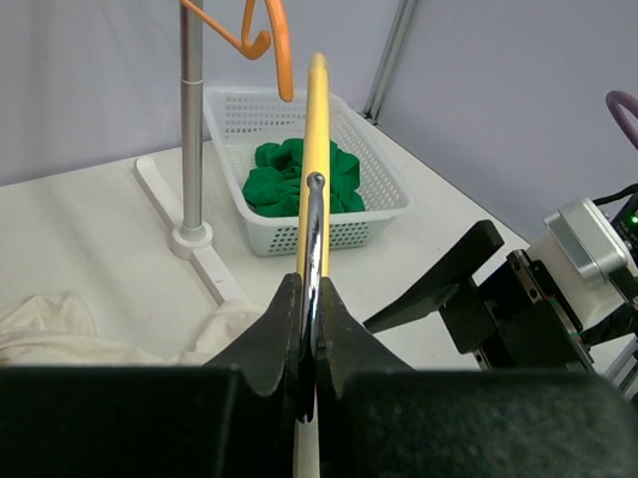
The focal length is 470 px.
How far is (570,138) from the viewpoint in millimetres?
808

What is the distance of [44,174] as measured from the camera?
69.3cm

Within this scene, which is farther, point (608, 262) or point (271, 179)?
point (271, 179)

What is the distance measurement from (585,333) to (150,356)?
0.43 m

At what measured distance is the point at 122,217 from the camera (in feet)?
2.19

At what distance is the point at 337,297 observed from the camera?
12.2 centimetres

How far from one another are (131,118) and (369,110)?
58.1 cm

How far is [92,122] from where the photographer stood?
0.69 meters

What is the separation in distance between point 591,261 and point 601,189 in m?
0.66

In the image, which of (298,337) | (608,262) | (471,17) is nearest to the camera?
(298,337)

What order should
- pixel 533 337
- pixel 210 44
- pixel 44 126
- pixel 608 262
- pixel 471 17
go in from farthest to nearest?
pixel 471 17, pixel 210 44, pixel 44 126, pixel 533 337, pixel 608 262

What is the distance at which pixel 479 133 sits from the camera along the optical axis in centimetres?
93.6

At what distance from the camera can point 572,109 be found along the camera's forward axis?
78.9 cm

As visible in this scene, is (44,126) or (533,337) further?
(44,126)

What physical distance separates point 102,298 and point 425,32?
2.606 ft

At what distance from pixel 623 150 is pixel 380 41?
1.693 ft

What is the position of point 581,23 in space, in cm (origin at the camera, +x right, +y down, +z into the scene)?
(42.1, -34.7, 73.5)

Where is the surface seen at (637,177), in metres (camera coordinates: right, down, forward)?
(0.517, -0.099, 0.750)

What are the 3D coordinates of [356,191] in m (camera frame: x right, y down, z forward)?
(0.063, -0.080, 0.782)

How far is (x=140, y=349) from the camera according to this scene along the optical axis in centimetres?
52.6

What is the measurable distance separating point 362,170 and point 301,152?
0.14m

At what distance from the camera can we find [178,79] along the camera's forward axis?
733 mm

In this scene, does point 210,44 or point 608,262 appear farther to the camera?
point 210,44
